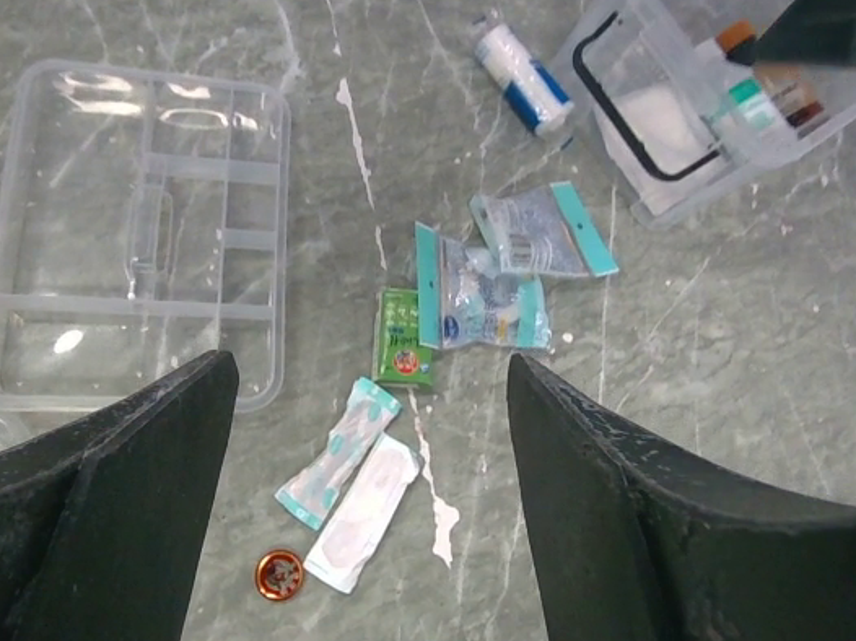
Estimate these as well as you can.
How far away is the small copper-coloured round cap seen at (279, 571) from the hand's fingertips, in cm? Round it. ~24 centimeters
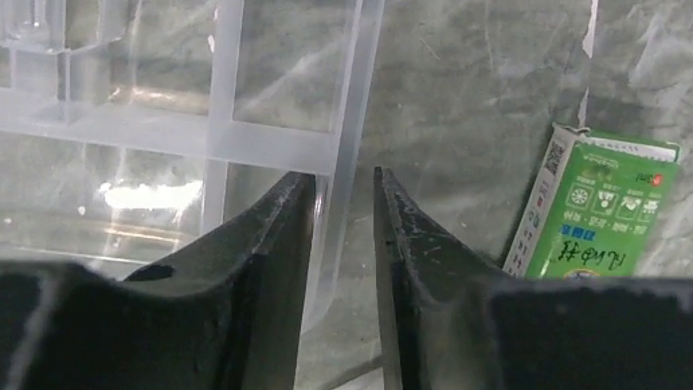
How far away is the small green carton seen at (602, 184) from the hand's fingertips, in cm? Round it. ~7 centimeters
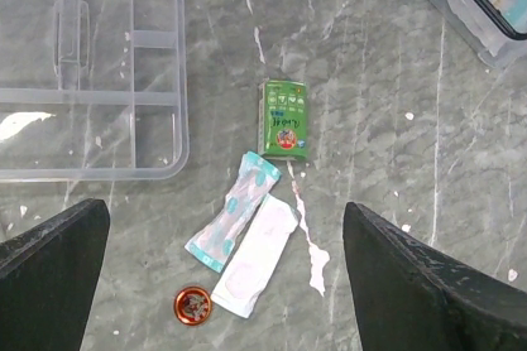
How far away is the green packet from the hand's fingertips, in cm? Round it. ~23 centimeters
